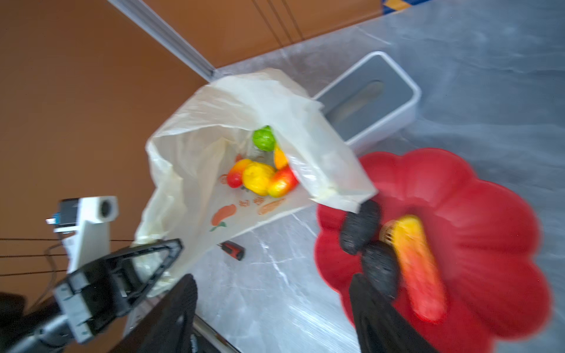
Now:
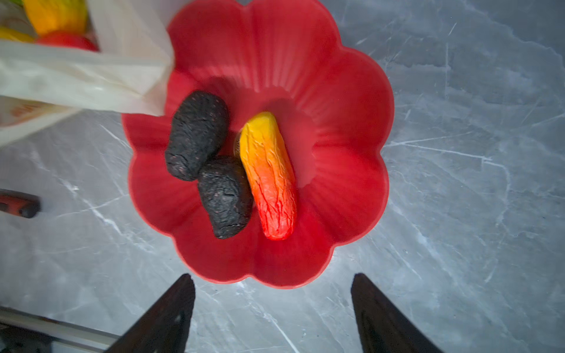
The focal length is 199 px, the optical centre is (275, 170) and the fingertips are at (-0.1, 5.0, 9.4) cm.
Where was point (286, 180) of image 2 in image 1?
[435, 268]
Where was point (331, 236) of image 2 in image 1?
[488, 329]
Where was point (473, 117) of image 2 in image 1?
out of view
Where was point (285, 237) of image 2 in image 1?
[437, 321]
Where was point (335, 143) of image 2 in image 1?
[478, 245]
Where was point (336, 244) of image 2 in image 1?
[496, 338]
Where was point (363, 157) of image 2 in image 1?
[514, 263]
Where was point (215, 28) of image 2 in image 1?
[375, 164]
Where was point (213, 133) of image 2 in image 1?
[374, 225]
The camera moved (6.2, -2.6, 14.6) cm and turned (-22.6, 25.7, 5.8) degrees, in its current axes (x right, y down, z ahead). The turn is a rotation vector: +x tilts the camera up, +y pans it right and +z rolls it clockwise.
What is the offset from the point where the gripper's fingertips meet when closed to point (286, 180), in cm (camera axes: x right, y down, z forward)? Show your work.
Same point in image 1: (435, 268)
Lens distortion: small
Without the rotation = (435, 268) rotated by (22.6, -25.7, -5.8) degrees = (317, 164)
Disparity in x = 317 - 286 = 31 px
Pixels from centre = 317 - 275 = 42 px
Depth = (focal length * move right - pixels from centre * move ahead) / disparity = (199 * 6.2 - 42 * 14.6) / 31 = (1233.8 - 613.2) / 31 = 620.6 / 31 = 20.0 cm
Right of the camera = (x - centre x) * depth / focal length = (286 - 275) * 20.0 / 199 = 1.1 cm
Down from the camera = (y - centre y) * depth / focal length = (180 - 170) * 20.0 / 199 = 1.0 cm
Offset = (right, down, depth) - fingertips = (1.1, 1.0, 20.0) - (-0.1, 5.0, 9.4) = (1.2, -4.0, 10.6) cm
If I closed now, would that point be between the fingertips? no
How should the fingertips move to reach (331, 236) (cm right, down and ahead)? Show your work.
Same point in image 1: (488, 329)
Lens distortion: small, but non-square pixels can throw off triangulation
Estimated depth ~ 18.6 cm
Right of the camera ~ 5.2 cm
Down from the camera ~ 5.8 cm
Offset = (right, down, depth) - fingertips = (5.2, 5.8, 18.6) - (-0.1, 5.0, 9.4) = (5.3, 0.8, 9.2) cm
If I closed now, would that point be between the fingertips? no
